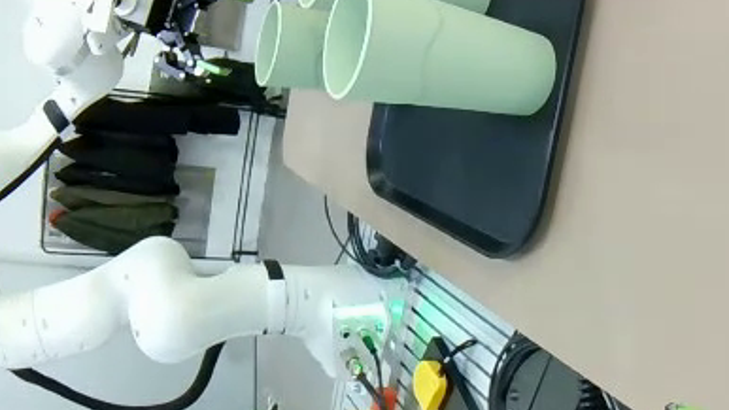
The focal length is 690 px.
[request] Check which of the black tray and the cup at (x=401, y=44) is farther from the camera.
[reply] The black tray.
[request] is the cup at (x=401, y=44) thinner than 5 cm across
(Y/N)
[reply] N.
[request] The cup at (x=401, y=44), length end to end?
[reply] About 17.3 cm.
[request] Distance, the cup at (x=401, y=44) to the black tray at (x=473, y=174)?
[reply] About 19.3 cm.
